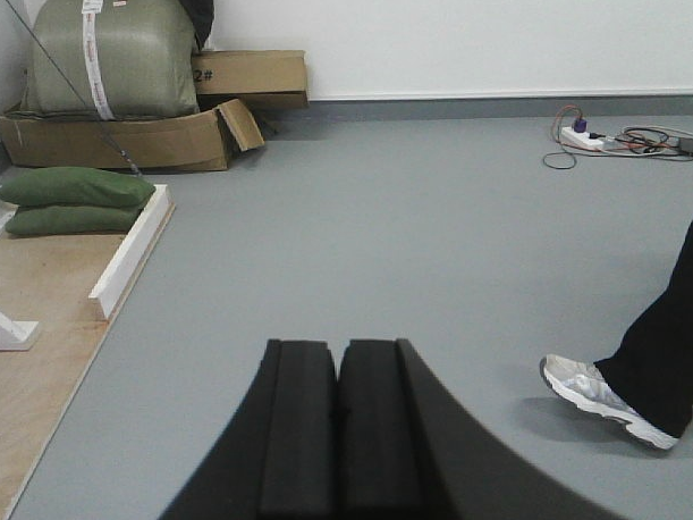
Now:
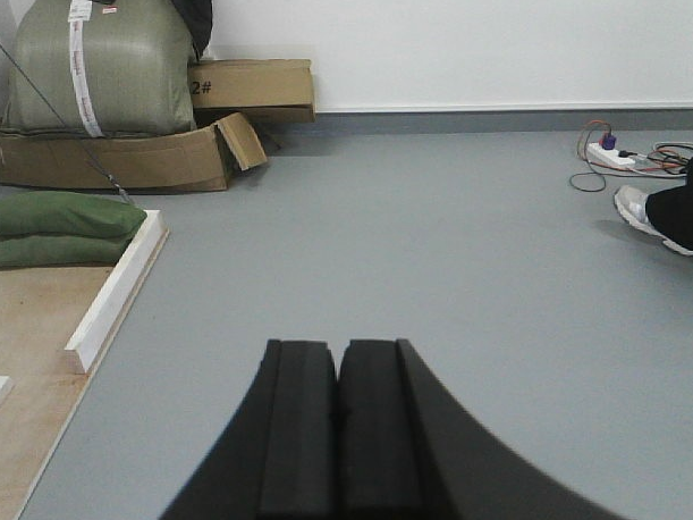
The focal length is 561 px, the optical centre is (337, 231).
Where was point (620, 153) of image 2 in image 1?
[591, 135]
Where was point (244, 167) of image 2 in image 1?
[243, 148]
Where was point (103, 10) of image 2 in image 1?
[114, 3]
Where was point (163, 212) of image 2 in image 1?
[170, 187]
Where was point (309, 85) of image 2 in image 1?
[302, 73]
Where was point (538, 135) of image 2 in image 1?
[516, 121]
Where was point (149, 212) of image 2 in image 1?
[157, 186]
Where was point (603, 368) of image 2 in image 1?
[562, 313]
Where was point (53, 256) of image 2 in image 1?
[72, 224]
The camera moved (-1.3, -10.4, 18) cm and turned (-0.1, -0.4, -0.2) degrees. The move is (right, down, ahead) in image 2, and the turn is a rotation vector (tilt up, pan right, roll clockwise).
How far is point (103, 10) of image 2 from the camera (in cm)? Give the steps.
In image 1: (114, 3)
Lens distortion: small
Corrected for the turn = (114, 3) rotated by (0.1, 0.4, 0.2) degrees = (119, 2)
Shift in x = 119 − 103 = 16 px
Pixels from centre = 119 − 337 = -218 px
Depth = (focal length × move right − pixels from centre × move ahead) / shift = (561 × (-1.3) − (-218) × 18) / 16 = (-729.3 − (-3924)) / 16 = 3194.7 / 16 = 199.7 cm
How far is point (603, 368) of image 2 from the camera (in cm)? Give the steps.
In image 1: (562, 313)
Lens distortion: small
Corrected for the turn = (562, 313) rotated by (0.1, 0.4, 0.2) degrees = (566, 313)
Shift in y = 313 − 368 = -55 px
Pixels from centre = 313 − 231 = 82 px
Depth = (focal length × move down − pixels from centre × move ahead) / shift = (561 × (-10.4) − 82 × 18) / (-55) = (-5834.4 − 1476) / (-55) = -7310.4 / (-55) = 132.9 cm
